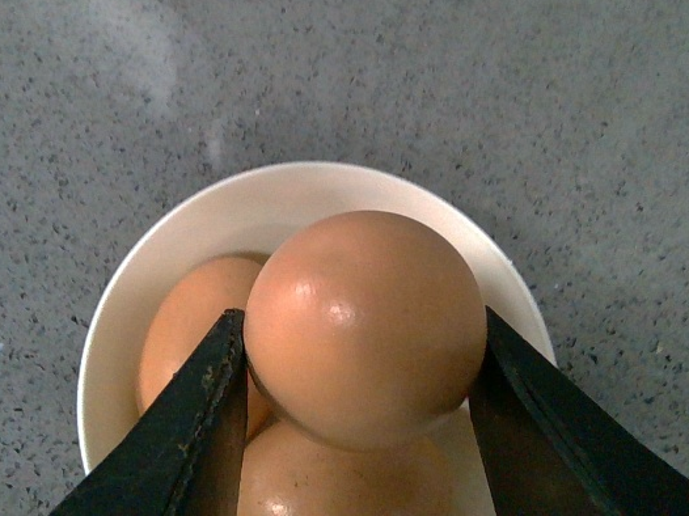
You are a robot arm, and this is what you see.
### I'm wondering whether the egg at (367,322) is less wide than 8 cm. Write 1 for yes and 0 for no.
1

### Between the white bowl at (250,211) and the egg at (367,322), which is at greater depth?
The white bowl is deeper.

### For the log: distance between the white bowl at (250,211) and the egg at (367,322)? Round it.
About 9 cm, straight-line.

